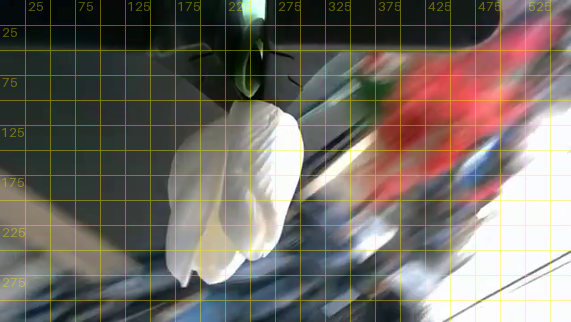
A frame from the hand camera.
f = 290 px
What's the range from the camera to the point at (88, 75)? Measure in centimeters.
29.3 cm.
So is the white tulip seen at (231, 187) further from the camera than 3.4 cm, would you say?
Yes.
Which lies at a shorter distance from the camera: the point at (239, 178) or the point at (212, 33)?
The point at (212, 33).
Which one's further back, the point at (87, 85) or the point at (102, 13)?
The point at (87, 85).
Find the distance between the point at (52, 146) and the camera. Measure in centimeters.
30.5 cm.
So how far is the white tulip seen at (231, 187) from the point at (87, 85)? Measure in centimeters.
29.8 cm.
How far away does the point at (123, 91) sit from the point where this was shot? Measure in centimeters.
32.6 cm.
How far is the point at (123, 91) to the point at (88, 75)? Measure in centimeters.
3.9 cm.
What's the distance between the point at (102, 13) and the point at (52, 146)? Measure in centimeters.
35.1 cm.
